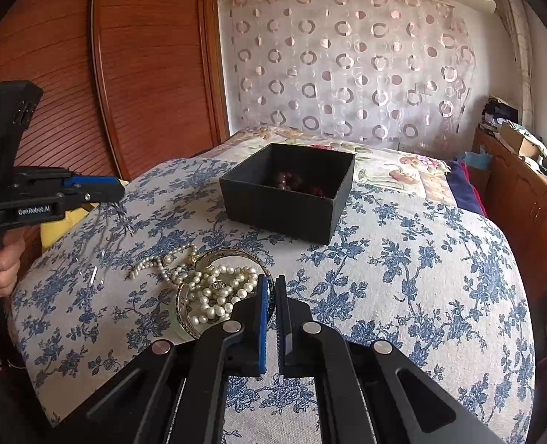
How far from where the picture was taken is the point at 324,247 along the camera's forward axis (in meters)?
0.228

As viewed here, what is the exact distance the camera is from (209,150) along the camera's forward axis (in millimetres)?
1300

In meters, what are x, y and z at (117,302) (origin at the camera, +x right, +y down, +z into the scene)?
(-0.158, 0.081, 0.180)

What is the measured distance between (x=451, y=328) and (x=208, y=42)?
1.564m

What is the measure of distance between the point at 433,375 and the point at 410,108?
2080 mm

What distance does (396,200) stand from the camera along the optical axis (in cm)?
28.7

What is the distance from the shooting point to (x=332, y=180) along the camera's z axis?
1.003 feet

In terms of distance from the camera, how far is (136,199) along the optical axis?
34.3 centimetres

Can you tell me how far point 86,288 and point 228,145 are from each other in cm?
113.5

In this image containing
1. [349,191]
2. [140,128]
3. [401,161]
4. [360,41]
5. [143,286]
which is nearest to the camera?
[143,286]

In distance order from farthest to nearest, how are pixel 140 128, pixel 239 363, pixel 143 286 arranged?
pixel 140 128, pixel 143 286, pixel 239 363

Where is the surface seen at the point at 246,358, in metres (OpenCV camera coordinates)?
(-0.009, 0.047, 0.068)

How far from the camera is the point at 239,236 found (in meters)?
0.250

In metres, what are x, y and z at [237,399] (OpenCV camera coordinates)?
(-0.024, 0.120, 0.117)

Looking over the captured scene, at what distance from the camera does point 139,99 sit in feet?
2.556

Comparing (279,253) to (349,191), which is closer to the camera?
(279,253)

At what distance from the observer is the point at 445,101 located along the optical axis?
1.303 metres

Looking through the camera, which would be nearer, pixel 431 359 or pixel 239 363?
pixel 239 363

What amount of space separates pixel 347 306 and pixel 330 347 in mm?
117

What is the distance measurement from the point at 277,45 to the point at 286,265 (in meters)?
2.182

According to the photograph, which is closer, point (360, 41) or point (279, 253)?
point (279, 253)

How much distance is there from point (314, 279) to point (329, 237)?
0.151 feet

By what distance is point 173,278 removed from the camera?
0.671 feet
